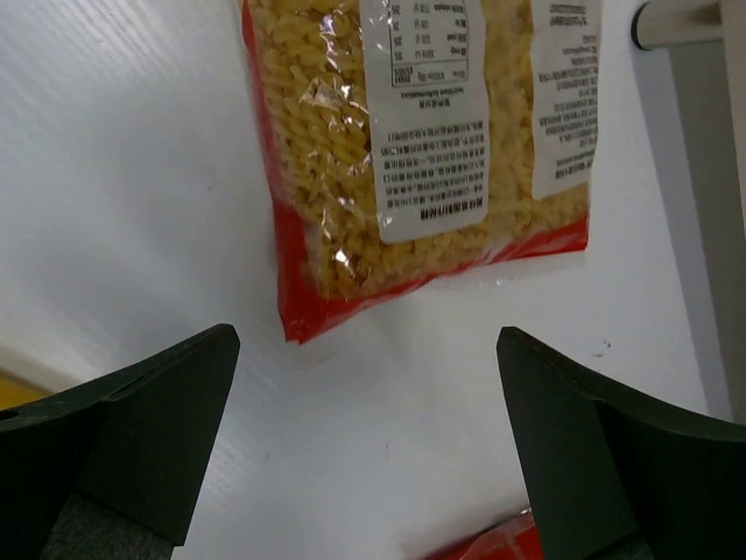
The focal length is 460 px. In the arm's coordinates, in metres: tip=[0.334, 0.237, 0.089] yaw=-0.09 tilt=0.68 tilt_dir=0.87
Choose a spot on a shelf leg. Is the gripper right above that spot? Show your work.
Shelf leg: pixel (688, 18)
Spot straight below the gripper: (335, 304)
Error right in the picture ≈ 0.191 m
Error up in the picture ≈ 0.115 m
Picture right, in the arm's axes = (cos(yaw), sin(yaw)) = (cos(-0.09), sin(-0.09)) = (0.996, -0.090)
Picture up, in the arm's axes = (-sin(yaw), cos(yaw)) = (0.090, 0.996)
Move = error right × picture right + error up × picture up = 0.191 × (0.996, -0.090) + 0.115 × (0.090, 0.996) = (0.201, 0.097) m
Goal = tip + move = (0.334, 0.237) + (0.201, 0.097) = (0.535, 0.334) m
Distance to move = √(0.201² + 0.097²) = 0.223 m
Lined up (within 0.02 m)? 0.223 ≥ 0.02, so no
